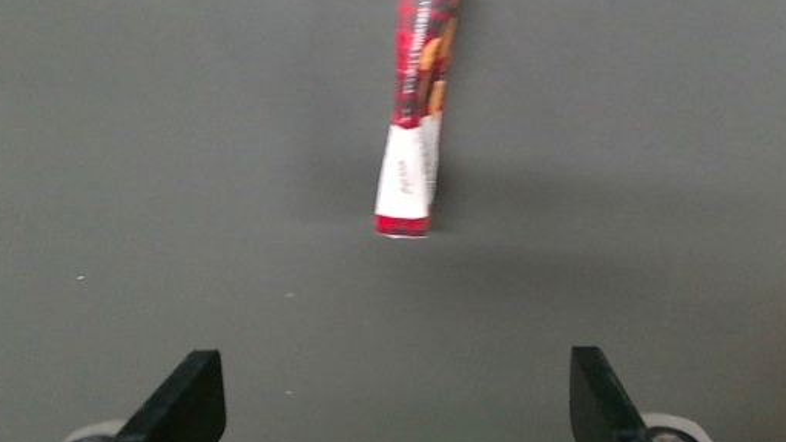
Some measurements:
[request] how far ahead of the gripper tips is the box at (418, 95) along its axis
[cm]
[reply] 29.2
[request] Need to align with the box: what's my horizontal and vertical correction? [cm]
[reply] right 0.1 and up 5.5
